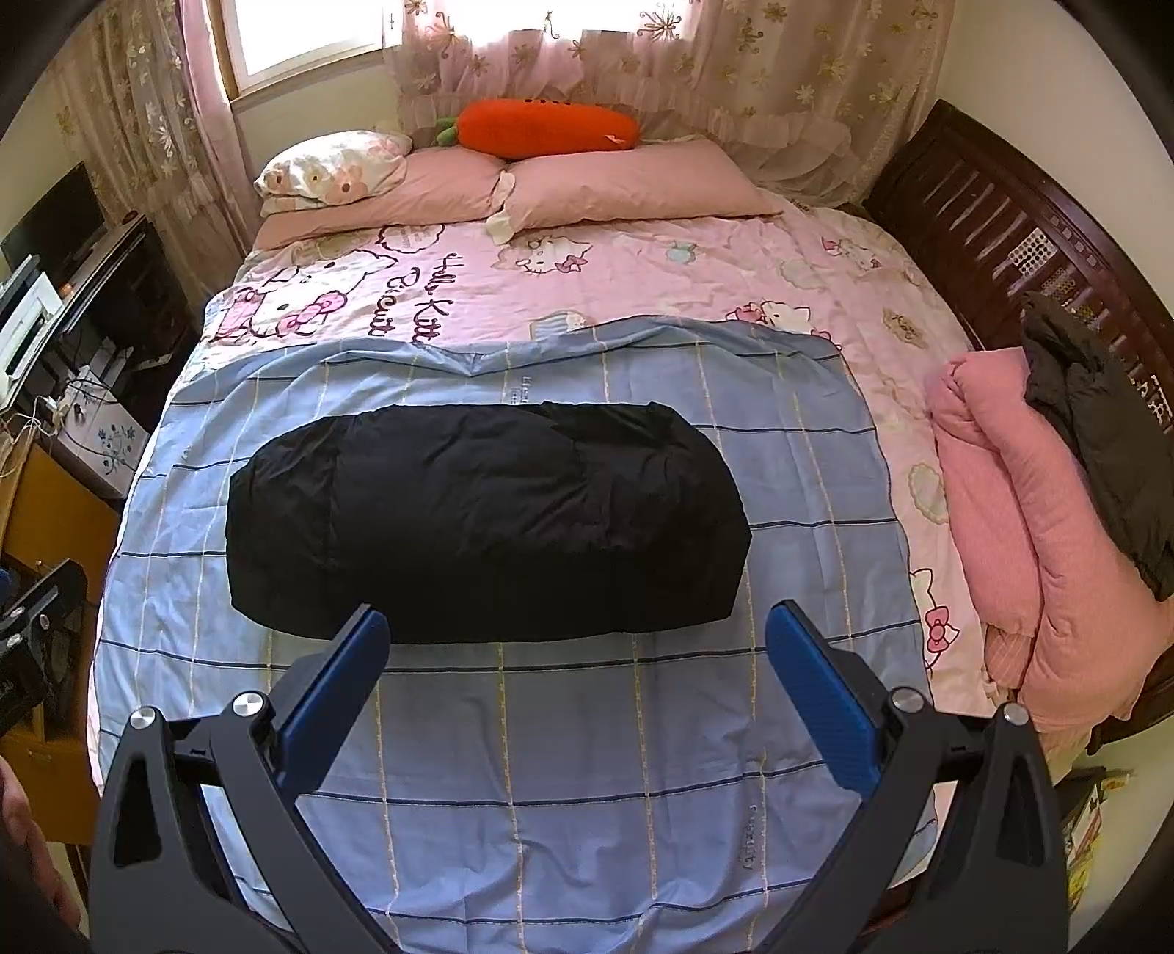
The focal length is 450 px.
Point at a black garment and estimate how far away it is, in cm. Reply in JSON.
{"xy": [483, 514], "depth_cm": 40.9}
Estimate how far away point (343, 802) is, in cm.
37.1
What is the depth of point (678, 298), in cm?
78.0
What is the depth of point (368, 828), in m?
0.36
